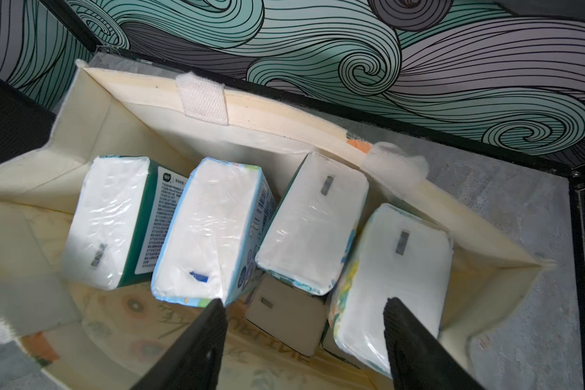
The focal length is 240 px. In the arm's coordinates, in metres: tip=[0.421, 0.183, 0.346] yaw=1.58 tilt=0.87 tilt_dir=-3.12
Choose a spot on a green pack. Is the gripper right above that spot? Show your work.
Green pack: at (112, 223)
Where the gripper would land: (301, 301)
Gap right in the image ≈ -0.142 m
Gap up in the image ≈ 0.047 m
Image right, in the arm's axes = (cos(yaw), sin(yaw)) = (cos(1.58), sin(1.58)) = (-0.009, 1.000)
Image up, in the arm's axes = (-sin(yaw), cos(yaw)) = (-1.000, -0.009)
Move = gap right × image right + gap up × image up = -0.142 × (-0.009, 1.000) + 0.047 × (-1.000, -0.009) = (-0.046, -0.142) m
Target = tip + move = (0.421, 0.183) + (-0.046, -0.142) = (0.375, 0.041) m
Length of the move = √((-0.046)² + (-0.142)²) = 0.149 m
Lined up (within 0.02 m)? 0.149 ≥ 0.02, so no
